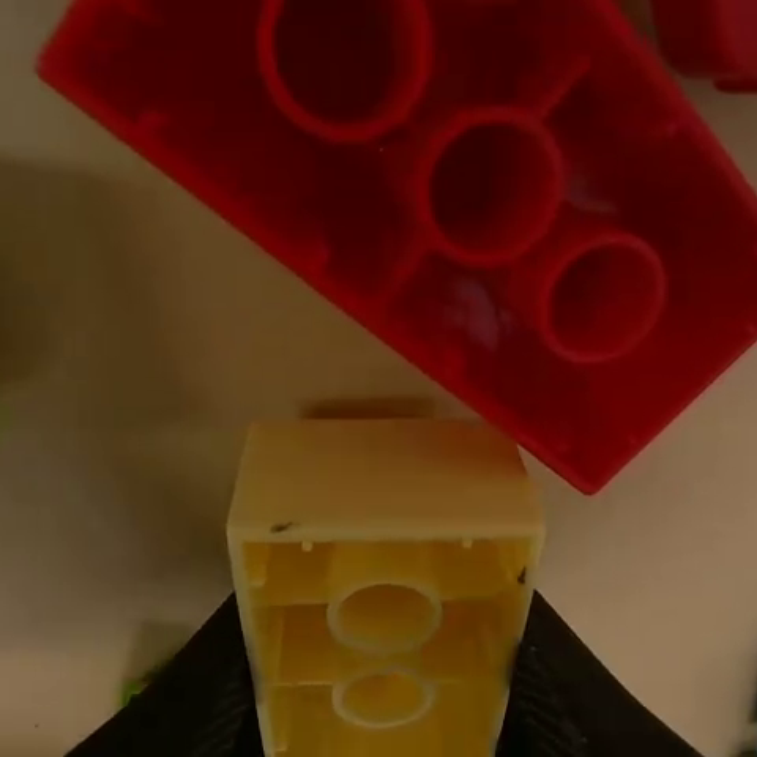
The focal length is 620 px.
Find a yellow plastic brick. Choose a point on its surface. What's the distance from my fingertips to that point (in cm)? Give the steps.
Where the fingertips would meet: at (382, 608), depth ≈ 9.5 cm
Yellow plastic brick: at (385, 536), depth ≈ 6.3 cm
Forward = object depth - fingertip depth = 6.3 - 9.5 = -3.2 cm
Right of the fingertips ≈ 0.0 cm
Down from the fingertips ≈ -1.9 cm
Straight-line distance = sqrt(forward^2 + right^2 + down^2) = sqrt((-3.2)^2 + 0.0^2 + (-1.9)^2) = 3.7 cm
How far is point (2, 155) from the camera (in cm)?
6.7
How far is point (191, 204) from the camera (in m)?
0.072
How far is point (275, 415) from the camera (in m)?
0.086
